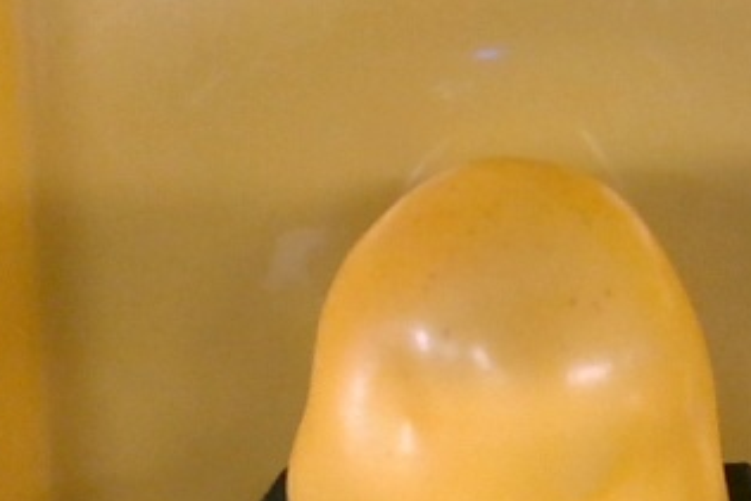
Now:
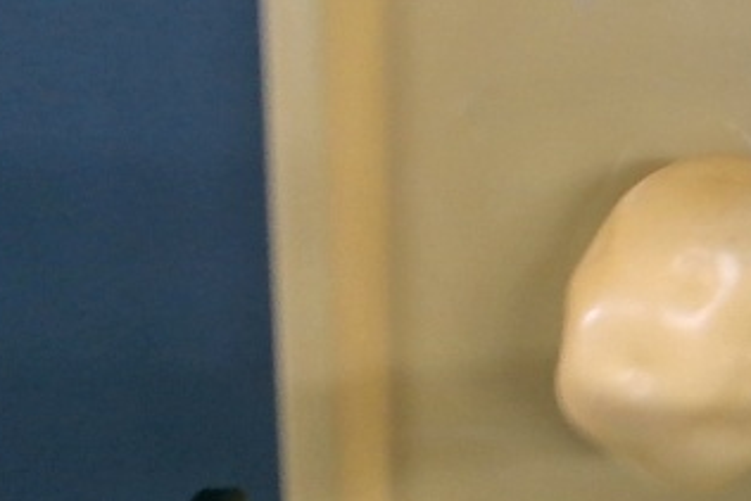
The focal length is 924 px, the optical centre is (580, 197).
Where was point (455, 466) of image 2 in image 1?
out of view
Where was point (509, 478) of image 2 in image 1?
out of view
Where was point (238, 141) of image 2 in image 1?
out of view
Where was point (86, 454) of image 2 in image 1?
out of view
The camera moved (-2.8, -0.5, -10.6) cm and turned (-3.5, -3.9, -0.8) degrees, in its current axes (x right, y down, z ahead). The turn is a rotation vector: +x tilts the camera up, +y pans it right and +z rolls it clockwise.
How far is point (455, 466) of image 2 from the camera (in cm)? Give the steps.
Same point in image 1: out of view, so can't triangulate
Depth by eye: about 29.7 cm
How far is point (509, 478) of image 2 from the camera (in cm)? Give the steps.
Same point in image 1: out of view, so can't triangulate
Depth by eye: about 29.7 cm
